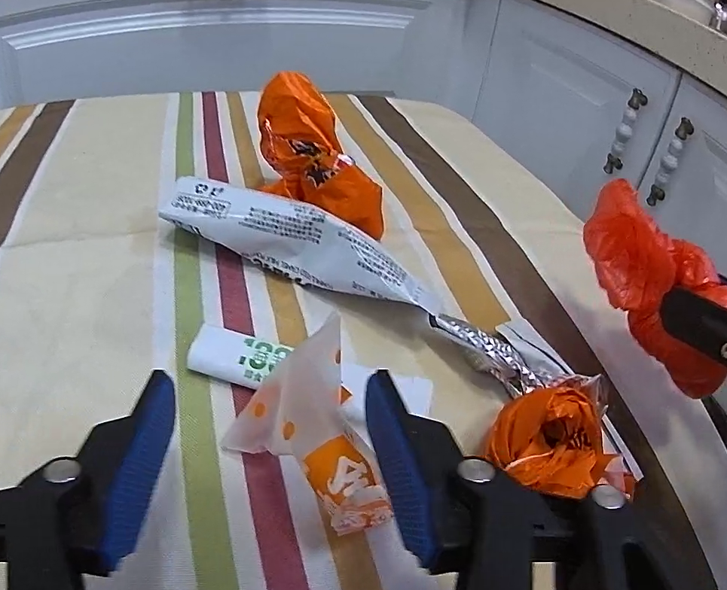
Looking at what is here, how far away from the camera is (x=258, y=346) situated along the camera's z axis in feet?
0.545

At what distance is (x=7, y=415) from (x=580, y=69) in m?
0.697

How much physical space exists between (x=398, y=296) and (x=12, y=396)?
0.507ft

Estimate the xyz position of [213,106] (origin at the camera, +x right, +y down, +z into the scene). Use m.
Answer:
(-0.119, -0.155, 0.343)

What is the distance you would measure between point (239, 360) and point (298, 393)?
0.172ft

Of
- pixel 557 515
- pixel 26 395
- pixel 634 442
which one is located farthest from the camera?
pixel 634 442

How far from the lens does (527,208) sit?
0.995ft

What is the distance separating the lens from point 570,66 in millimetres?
553

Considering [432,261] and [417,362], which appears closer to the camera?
[417,362]

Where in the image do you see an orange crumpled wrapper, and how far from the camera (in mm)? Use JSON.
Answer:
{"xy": [549, 436], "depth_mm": 141}

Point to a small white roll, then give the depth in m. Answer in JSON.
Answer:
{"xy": [239, 357], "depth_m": 0.161}

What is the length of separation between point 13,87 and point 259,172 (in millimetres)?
466

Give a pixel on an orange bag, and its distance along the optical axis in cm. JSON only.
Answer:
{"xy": [309, 142], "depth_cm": 21.9}

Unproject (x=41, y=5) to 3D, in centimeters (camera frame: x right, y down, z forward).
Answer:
(-38.1, -36.2, 38.6)

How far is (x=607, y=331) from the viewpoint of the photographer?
0.741 ft

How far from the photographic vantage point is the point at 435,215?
0.272 m

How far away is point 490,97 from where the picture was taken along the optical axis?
0.714 metres

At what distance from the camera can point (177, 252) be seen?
0.681 ft

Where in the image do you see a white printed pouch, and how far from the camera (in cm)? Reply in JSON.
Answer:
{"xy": [292, 240], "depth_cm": 19.6}

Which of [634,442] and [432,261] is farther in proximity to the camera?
[432,261]

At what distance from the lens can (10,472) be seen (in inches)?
4.51
